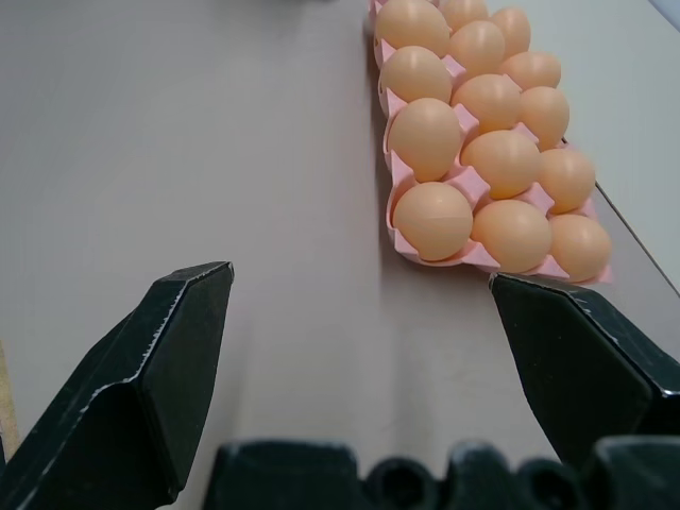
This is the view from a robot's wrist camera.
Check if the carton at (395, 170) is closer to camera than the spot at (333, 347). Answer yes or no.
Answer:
No
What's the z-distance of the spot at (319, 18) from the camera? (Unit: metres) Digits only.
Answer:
0.311
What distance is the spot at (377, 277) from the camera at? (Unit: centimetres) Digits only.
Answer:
21.5
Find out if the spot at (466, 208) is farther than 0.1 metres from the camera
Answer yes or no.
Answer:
Yes
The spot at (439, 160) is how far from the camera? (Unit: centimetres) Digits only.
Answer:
22.3
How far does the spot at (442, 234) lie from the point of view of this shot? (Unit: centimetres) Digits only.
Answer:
19.6
